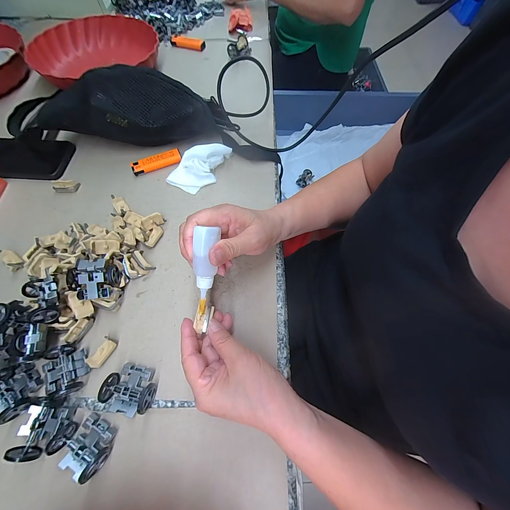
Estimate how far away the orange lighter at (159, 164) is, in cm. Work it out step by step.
Endpoints: (132, 170), (180, 154)
Actual size ≈ 8.5 cm
Apparent size = √((180 - 132)² + (170 - 154)²) = 51 px
Focal length ≈ 230 px
Distance = focal length · actual size / apparent size = 230 · 8.5 / 51 = 38.3 cm
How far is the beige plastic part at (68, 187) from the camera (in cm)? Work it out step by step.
Endpoints: (52, 186), (80, 186)
Actual size ≈ 4.5 cm
Apparent size = 80 - 52 = 28 px
Distance = focal length · actual size / apparent size = 230 · 4.5 / 28 = 37.0 cm
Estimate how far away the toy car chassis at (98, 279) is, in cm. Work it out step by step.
Endpoints: (66, 279), (122, 279)
Actual size ≈ 6.6 cm
Apparent size = 122 - 66 = 56 px
Distance = focal length · actual size / apparent size = 230 · 6.6 / 56 = 27.1 cm
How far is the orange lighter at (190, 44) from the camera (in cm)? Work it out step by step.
Endpoints: (170, 40), (205, 46)
Actual size ≈ 8.5 cm
Apparent size = √((205 - 170)² + (46 - 40)²) = 36 px
Distance = focal length · actual size / apparent size = 230 · 8.5 / 36 = 54.3 cm
